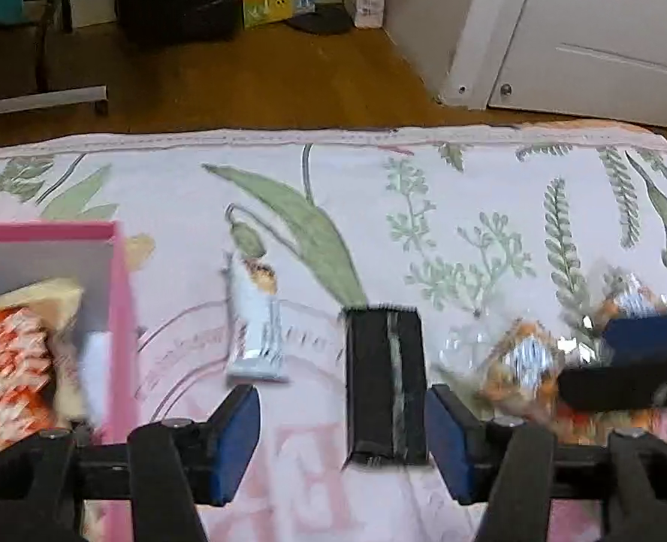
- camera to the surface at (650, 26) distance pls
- 53.2in
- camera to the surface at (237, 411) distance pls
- 5.0in
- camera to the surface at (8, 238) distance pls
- 11.4in
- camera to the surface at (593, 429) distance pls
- 13.0in
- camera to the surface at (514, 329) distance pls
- 15.4in
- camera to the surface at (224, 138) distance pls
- 21.5in
